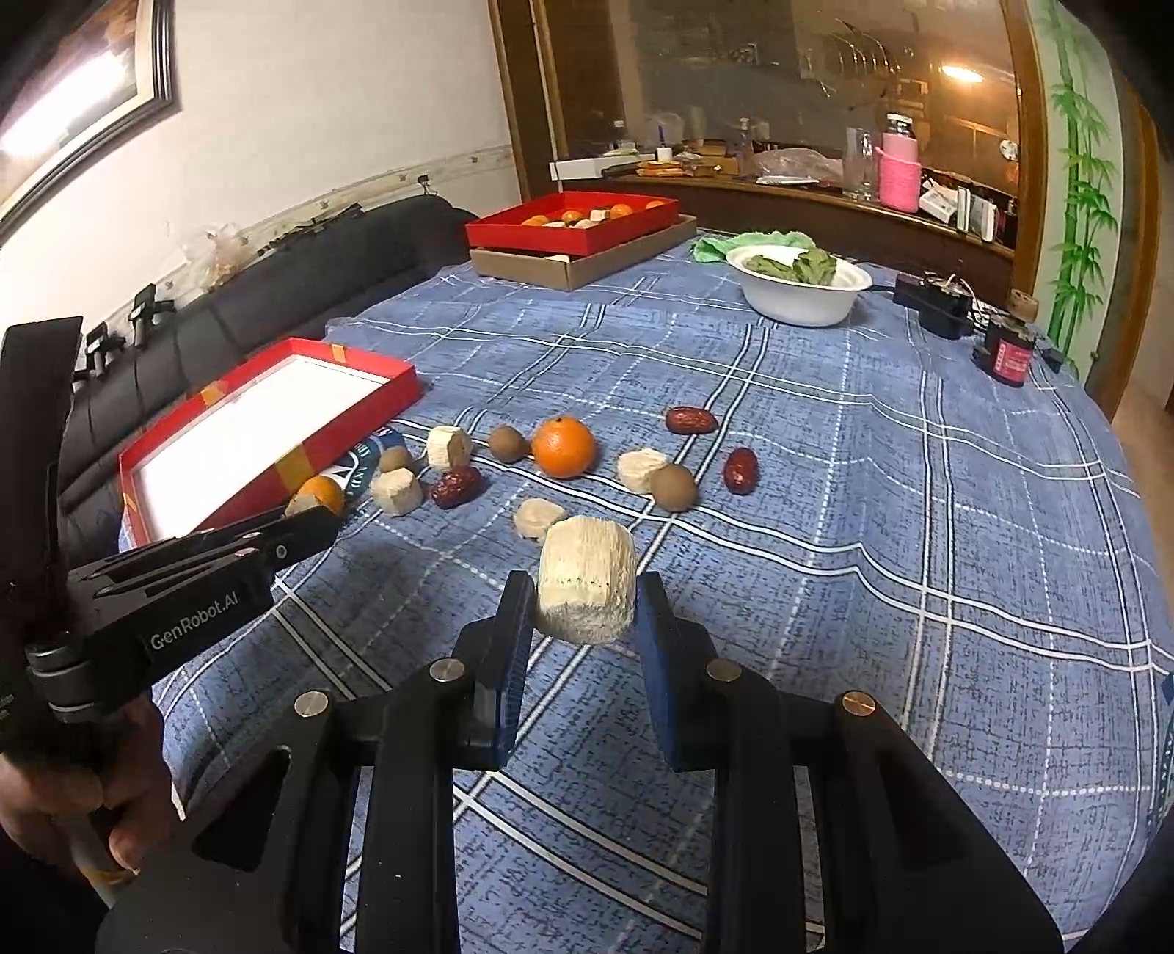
Judging by eye, the brown fruit near (x=739, y=472) is 0.225 m from the camera.
The width across the orange near (x=564, y=448) works out to 0.035 m.
The 3D distance between the red tray near (x=503, y=230) and the date near (x=458, y=485) comes to 0.464 m.
